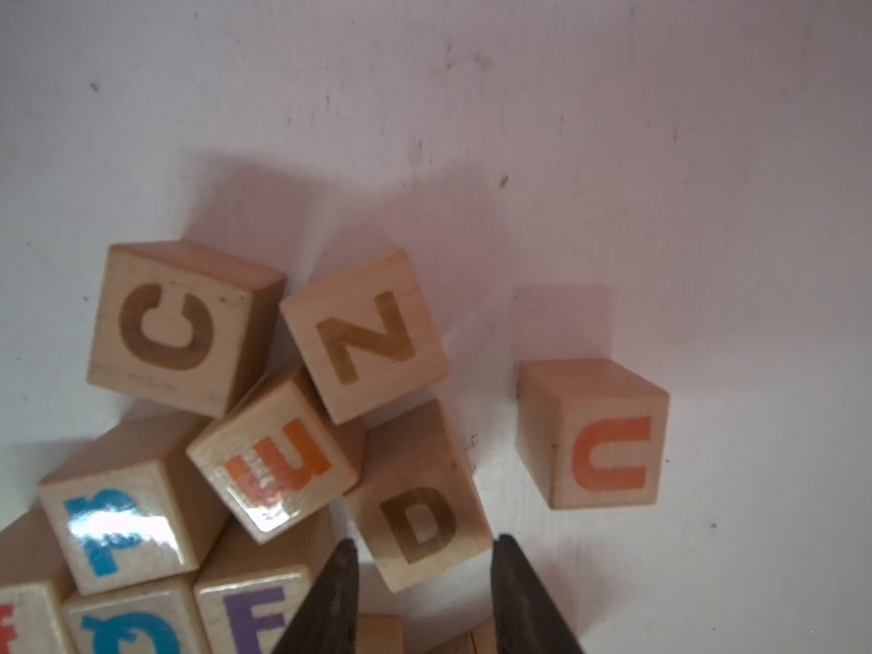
For the jaws to point directly at the wooden block at column 363, row 333, the camera frame direction is up.
Along the camera's viewing axis, the wooden block at column 363, row 333 is 9.1 cm out.
In this image, the wooden block at column 363, row 333 sits on the gripper's left.
